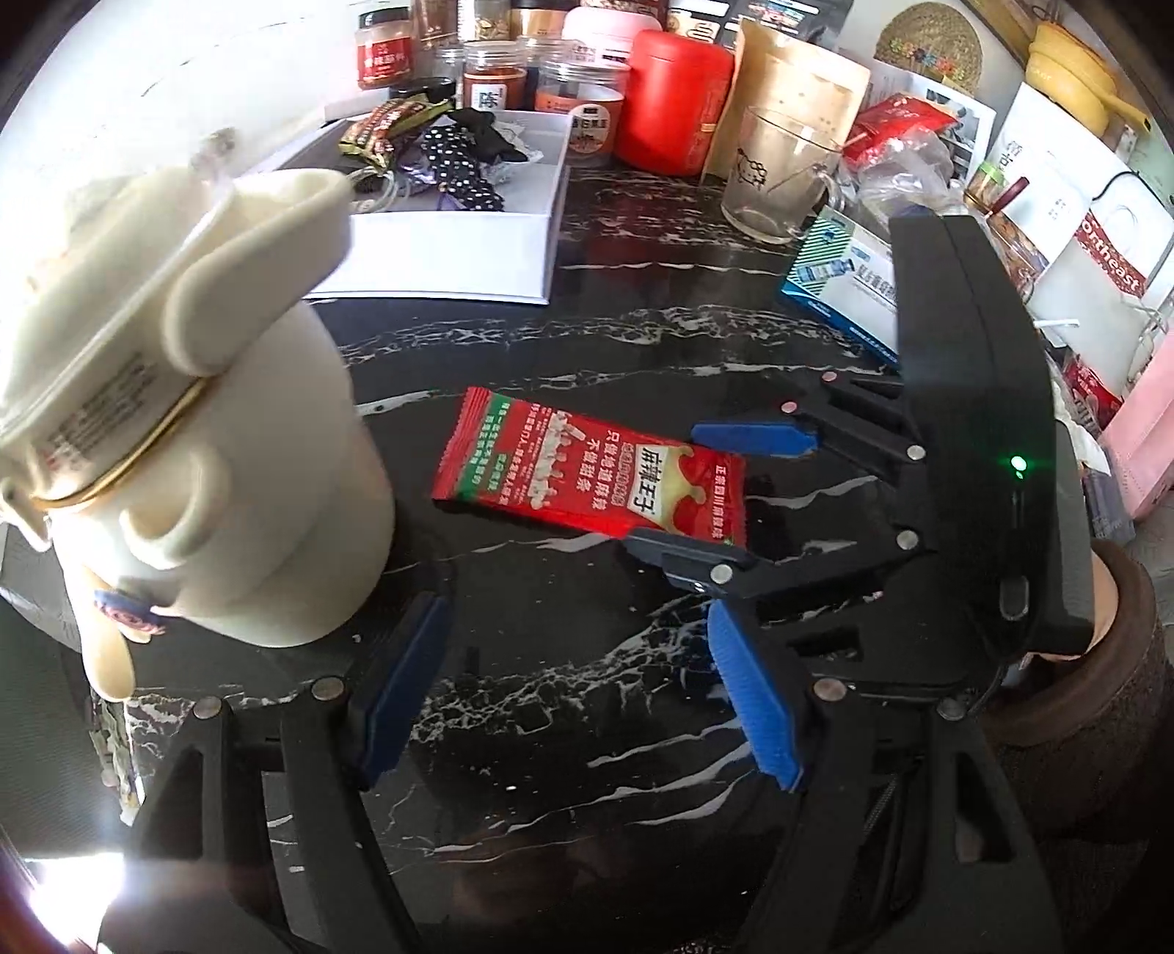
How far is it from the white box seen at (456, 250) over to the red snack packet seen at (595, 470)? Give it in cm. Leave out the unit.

16.1

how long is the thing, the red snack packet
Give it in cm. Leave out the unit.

15.4

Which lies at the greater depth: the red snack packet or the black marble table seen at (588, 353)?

black marble table

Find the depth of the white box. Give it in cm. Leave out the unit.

24.6

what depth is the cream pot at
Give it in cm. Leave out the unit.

7.8

